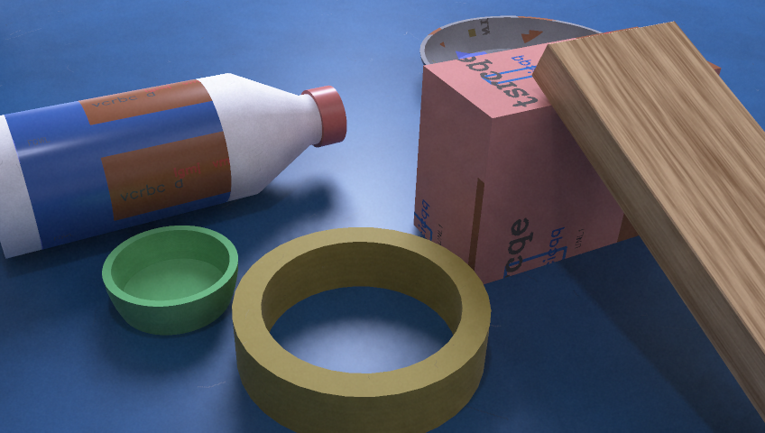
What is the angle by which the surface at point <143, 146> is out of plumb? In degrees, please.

38°

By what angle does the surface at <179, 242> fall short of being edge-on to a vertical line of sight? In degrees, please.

9°

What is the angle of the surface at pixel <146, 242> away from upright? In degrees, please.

6°

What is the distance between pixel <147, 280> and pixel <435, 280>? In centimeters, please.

12cm

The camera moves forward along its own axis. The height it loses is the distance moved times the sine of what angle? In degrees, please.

34°

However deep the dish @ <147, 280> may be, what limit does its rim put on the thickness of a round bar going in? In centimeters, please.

5cm

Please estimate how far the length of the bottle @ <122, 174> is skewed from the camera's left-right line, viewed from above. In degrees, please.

29°

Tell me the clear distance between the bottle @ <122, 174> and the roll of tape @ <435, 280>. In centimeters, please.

5cm

